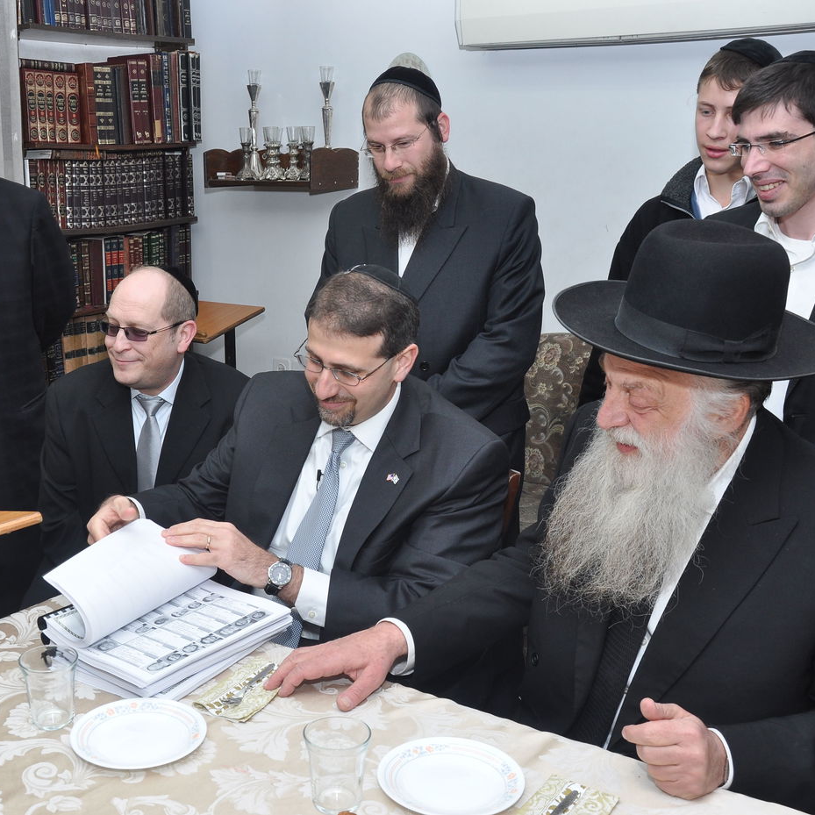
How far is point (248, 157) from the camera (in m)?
3.591
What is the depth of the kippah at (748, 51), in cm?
195.0
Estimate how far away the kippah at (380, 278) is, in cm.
183.0
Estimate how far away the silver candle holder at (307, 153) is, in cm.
334.5
